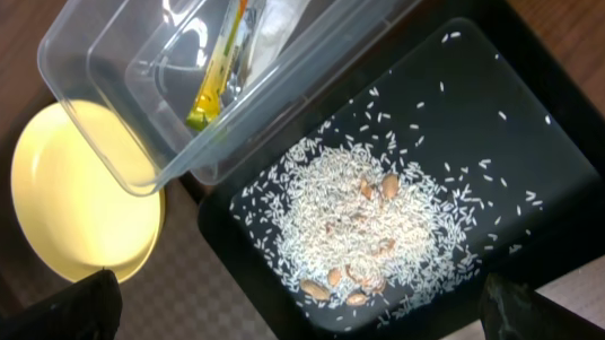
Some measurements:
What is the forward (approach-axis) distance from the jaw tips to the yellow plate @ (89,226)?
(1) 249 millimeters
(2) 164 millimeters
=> 1
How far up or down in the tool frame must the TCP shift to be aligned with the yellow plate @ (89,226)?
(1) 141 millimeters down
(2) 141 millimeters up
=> 1
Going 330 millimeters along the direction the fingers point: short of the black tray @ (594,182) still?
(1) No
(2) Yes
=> 1
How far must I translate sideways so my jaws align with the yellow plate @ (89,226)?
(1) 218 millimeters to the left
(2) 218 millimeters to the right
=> 1
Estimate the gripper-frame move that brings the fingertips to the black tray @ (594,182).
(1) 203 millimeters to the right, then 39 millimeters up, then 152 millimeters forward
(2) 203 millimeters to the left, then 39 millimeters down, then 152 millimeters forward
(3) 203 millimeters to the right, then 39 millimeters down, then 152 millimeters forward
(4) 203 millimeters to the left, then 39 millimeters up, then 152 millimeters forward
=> 3
